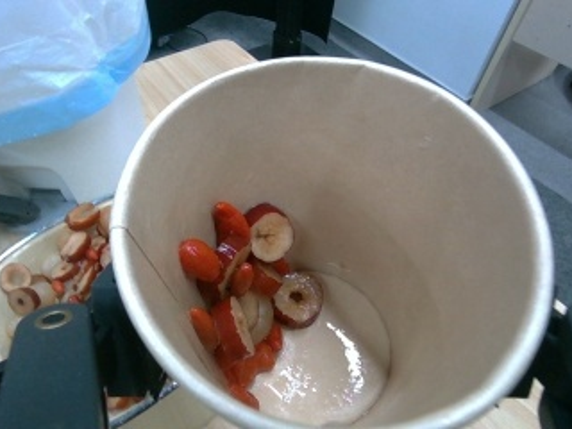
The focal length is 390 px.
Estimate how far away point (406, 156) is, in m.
0.105
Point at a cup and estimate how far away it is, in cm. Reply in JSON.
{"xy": [392, 179], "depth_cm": 11.6}
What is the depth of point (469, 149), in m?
0.087
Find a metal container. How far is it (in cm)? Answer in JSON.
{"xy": [0, 310], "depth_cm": 22.6}
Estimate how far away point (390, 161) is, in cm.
11.2
